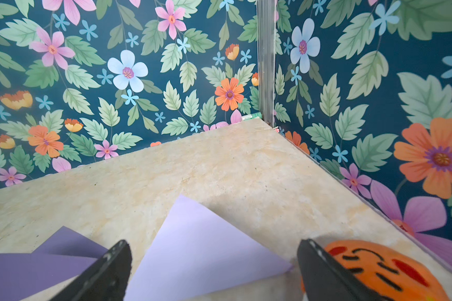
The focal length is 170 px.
**For the fingers to point straight at the orange plush seen at [385, 269], how much horizontal and vertical travel is needed (centimetres)? Reply in plain English.**
12.2 cm to the right and 3.8 cm down should do it.

**The orange plush seen at [385, 269]: how far in front of the fingers, along the direction the hand points (centimetres)? Reply in plain English.**
1.3 cm along the approach axis.

